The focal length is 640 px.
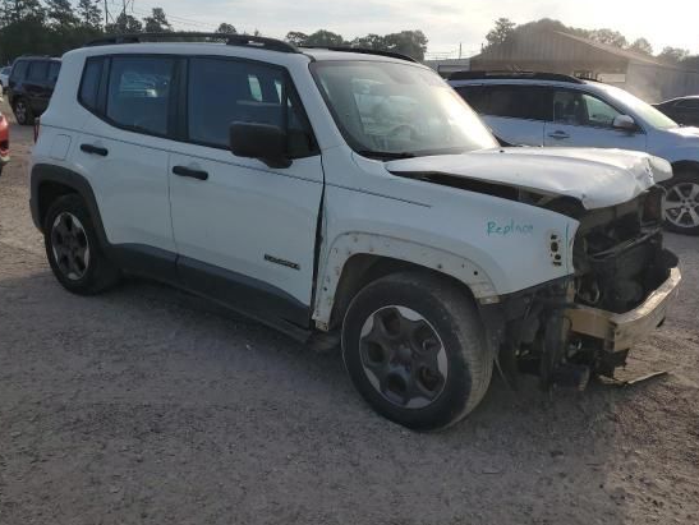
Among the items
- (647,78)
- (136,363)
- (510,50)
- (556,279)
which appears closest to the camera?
(556,279)

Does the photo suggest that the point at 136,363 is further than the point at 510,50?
No

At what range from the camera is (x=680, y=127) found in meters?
8.28

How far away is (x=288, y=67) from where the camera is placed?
362cm

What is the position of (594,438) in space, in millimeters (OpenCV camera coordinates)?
(1250, 898, 3269)

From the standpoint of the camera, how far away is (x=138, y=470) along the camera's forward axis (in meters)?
2.97

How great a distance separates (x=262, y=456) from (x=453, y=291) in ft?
3.92

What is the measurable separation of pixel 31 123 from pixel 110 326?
17.5 m

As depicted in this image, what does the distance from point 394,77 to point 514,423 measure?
7.25ft

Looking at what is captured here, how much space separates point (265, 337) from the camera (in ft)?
14.5

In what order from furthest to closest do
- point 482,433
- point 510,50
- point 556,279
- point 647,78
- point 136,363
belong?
1. point 510,50
2. point 647,78
3. point 136,363
4. point 482,433
5. point 556,279

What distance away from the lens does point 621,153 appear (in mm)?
3962

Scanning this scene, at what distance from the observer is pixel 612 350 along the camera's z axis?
9.94 feet

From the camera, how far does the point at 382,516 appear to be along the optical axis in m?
2.69

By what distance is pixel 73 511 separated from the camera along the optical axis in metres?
2.69

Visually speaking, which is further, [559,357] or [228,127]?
[228,127]

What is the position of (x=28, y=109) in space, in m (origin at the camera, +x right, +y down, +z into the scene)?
(-9.36, -4.49, 19.04)

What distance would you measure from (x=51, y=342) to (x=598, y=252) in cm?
344

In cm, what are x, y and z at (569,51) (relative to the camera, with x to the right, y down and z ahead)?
(1463, -1403, 4219)

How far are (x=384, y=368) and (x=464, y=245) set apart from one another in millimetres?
845

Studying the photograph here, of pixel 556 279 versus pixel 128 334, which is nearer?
pixel 556 279

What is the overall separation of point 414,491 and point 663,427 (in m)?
1.48

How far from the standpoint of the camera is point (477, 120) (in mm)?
4399
